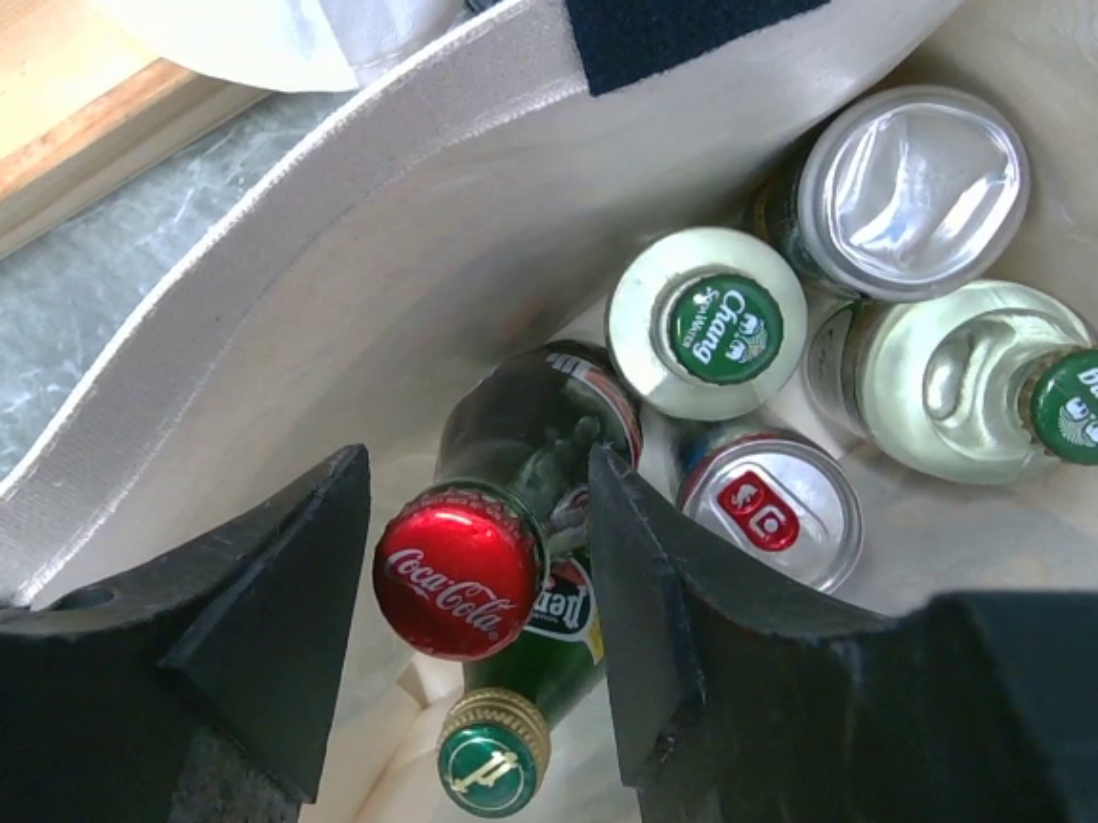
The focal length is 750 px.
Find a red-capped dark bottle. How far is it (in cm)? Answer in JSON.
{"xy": [468, 552], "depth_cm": 11.8}
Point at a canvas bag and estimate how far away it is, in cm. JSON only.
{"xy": [472, 201], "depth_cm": 15.8}
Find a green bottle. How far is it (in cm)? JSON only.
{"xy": [493, 759], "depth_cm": 18.1}
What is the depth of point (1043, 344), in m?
0.187
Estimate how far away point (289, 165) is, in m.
0.105
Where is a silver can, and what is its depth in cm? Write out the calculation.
Position in the image: (760, 485)
Edges: (683, 439), (860, 545)
Size in pixels = sqrt((860 - 683)**2 + (545 - 439)**2) = 206 px
Actual size ~ 6.1 cm
Depth = focal length * actual size / size in pixels = 750 * 6.1 / 206 = 22.2 cm
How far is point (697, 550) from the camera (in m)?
0.091
